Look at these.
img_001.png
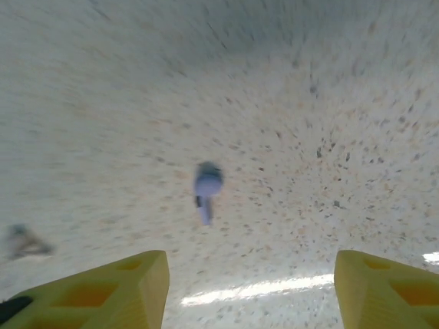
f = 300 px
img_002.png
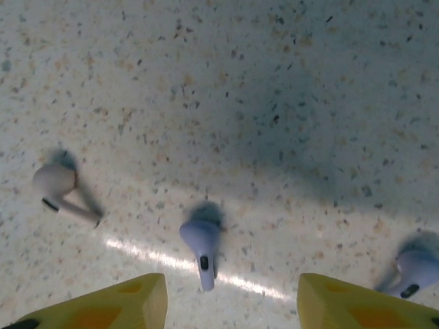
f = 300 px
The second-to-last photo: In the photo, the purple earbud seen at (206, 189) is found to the left of the gripper.
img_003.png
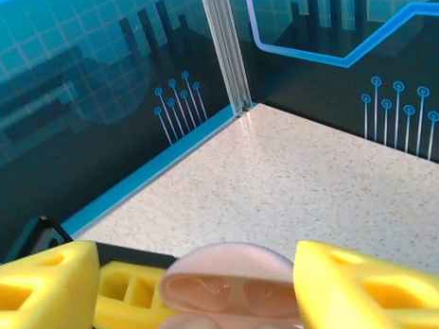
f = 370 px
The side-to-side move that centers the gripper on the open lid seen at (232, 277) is 1.0 cm to the right.
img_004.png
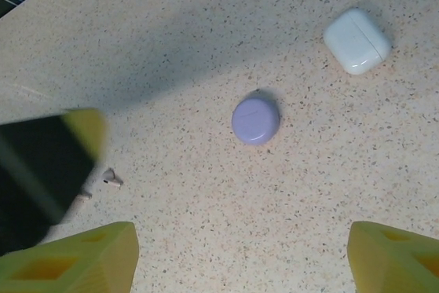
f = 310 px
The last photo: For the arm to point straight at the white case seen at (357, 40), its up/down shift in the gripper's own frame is 1.7 cm up.
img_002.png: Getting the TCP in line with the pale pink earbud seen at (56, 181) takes 7.2 cm to the left and 1.6 cm up.
